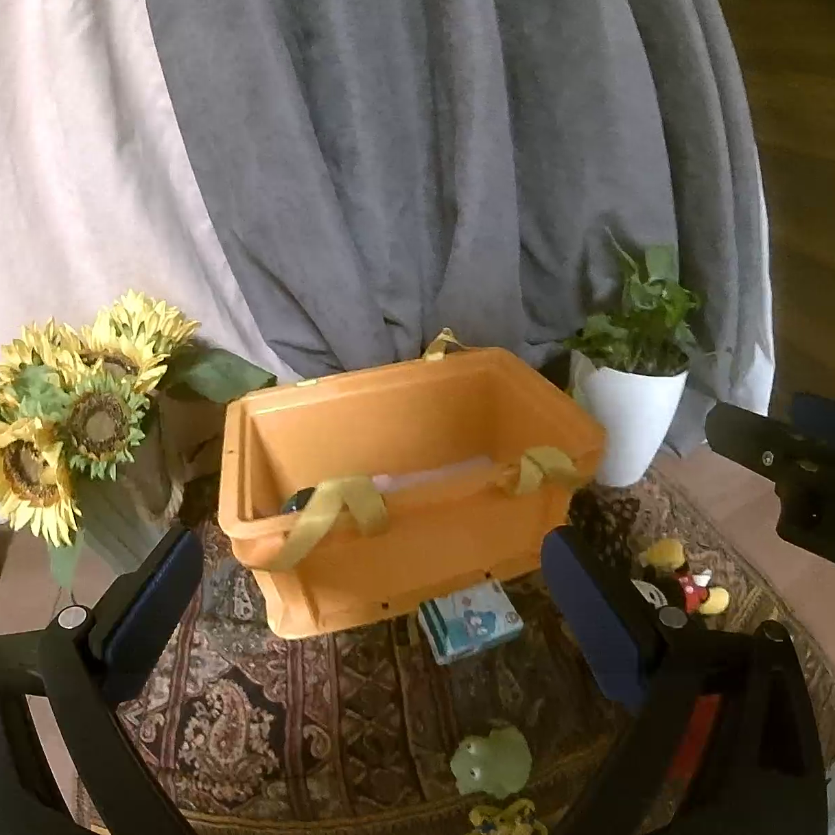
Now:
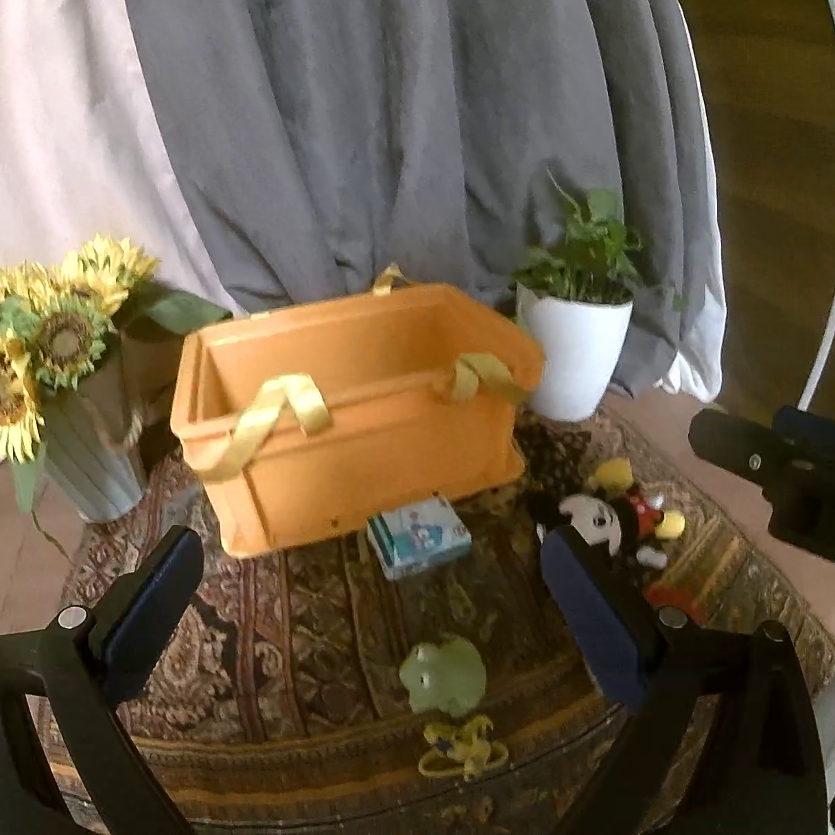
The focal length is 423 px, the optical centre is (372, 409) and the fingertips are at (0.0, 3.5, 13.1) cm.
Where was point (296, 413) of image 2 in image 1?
[355, 518]
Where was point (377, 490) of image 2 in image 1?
[430, 575]
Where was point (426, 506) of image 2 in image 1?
[479, 592]
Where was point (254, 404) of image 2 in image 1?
[310, 506]
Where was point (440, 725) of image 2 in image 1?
[485, 808]
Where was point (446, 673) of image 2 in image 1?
[496, 765]
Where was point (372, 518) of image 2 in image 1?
[424, 604]
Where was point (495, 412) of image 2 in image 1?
[553, 498]
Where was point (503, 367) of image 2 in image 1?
[567, 460]
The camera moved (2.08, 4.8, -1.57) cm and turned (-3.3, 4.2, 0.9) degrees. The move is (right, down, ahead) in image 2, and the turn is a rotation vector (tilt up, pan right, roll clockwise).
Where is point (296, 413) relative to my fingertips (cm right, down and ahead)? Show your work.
Same point in image 1: (355, 518)
Lens distortion: small
Corrected for the turn = (355, 518) rotated by (3.3, -4.2, -0.9) degrees = (326, 493)
Disparity in y = 493 − 413 = 80 px
Pixels from centre = 493 − 409 = 84 px
Depth = (focal length × move down − pixels from centre × move ahead) / disparity = (423 × 4.8 − 84 × (-1.57)) / 80 = (2030.4 − (-131.88)) / 80 = 2162.28 / 80 = 27.0 cm
Right of the camera = (x − centre x) × depth / focal length = (296 − 372) × 27.0 / 423 = -4.9 cm
Down from the camera = (y − centre y) × depth / focal length = (413 − 409) × 27.0 / 423 = 0.3 cm
Offset = (right, down, depth) − fingertips = (-4.9, 0.3, 27.0) − (0.0, 3.5, 13.1) = (-4.9, -3.2, 13.9) cm
Between the fingers? no
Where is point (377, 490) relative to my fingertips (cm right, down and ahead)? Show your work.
Same point in image 1: (430, 575)
Lens distortion: too large to triangulate
Depth by eye ≈ 35.4 cm
Right of the camera = (x − centre x) × depth / focal length = (377 − 372) × 35.4 / 423 = 0.4 cm
Down from the camera = (y − centre y) × depth / focal length = (490 − 409) × 35.4 / 423 = 6.8 cm
Offset = (right, down, depth) − fingertips = (0.4, 6.8, 35.4) − (0.0, 3.5, 13.1) = (0.4, 3.3, 22.3) cm
Between the fingers? no
